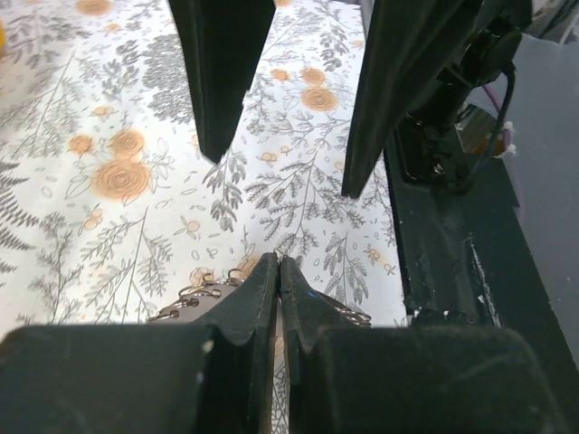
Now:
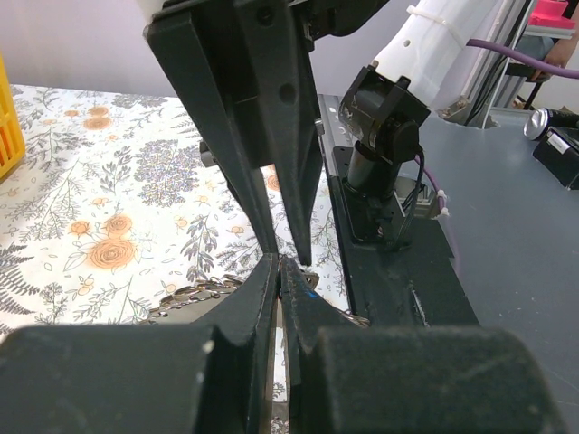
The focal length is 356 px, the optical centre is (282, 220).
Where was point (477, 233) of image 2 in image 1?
[546, 178]
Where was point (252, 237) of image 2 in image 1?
[287, 167]
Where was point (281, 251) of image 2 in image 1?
[321, 187]
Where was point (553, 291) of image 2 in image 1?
out of view
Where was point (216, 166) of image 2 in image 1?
hidden
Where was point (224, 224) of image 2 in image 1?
[254, 149]
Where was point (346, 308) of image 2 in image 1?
[395, 261]
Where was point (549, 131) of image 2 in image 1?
out of view
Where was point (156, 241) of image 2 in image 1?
[173, 167]
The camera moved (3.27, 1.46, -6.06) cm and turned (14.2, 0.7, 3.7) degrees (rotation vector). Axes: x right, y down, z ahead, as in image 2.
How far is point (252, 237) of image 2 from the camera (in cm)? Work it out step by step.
Match in image 1: (287, 167)
Lens distortion: small
With the camera's turn undone = (287, 167) rotated by (-14.2, -0.7, -3.7) degrees = (282, 256)
Parallax in x = 282 − 252 = 30 px
Pixels from centre = 282 − 282 = 0 px
Depth = (focal length × move right − pixels from centre × move ahead) / parallax = (356 × 3.27 − 0 × (-6.06)) / 30 = (1164.12 − 0) / 30 = 1164.12 / 30 = 38.8 cm
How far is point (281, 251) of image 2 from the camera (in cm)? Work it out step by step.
Match in image 1: (321, 187)
Lens distortion: small
With the camera's turn undone = (321, 187) rotated by (-14.2, -0.7, -3.7) degrees = (317, 273)
Parallax in x = 317 − 281 = 36 px
Pixels from centre = 317 − 282 = 35 px
Depth = (focal length × move right − pixels from centre × move ahead) / parallax = (356 × 3.27 − 35 × (-6.06)) / 36 = (1164.12 − (-212.1)) / 36 = 1376.22 / 36 = 38.2 cm
